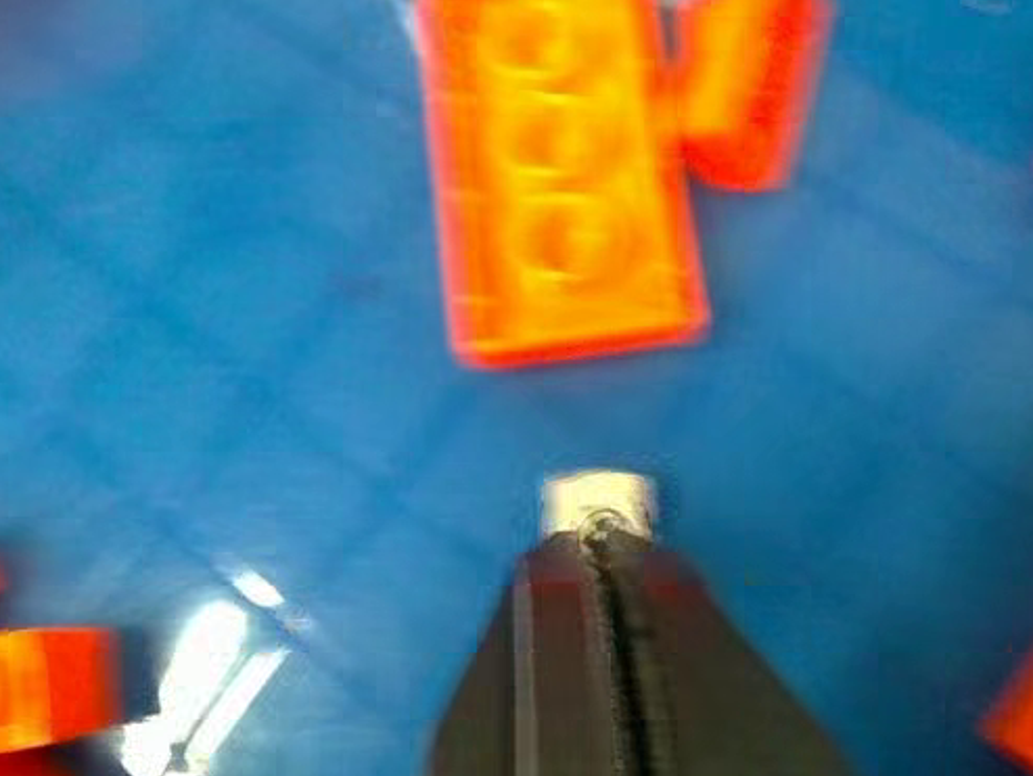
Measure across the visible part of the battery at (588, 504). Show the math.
Physical size ≈ 1.7 cm
Opposite edges: (542, 504), (657, 504)
Size in pixels = 657 - 542 = 115 px
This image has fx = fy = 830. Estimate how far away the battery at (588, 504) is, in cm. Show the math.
Depth = focal length · physical size / size in pixels = 830 · 1.7 / 115 = 12.3 cm
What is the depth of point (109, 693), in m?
0.128
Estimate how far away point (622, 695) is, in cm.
7.1
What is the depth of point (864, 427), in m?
0.122
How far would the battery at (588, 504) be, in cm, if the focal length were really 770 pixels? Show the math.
Depth = focal length · physical size / size in pixels = 770 · 1.7 / 115 = 11.4 cm
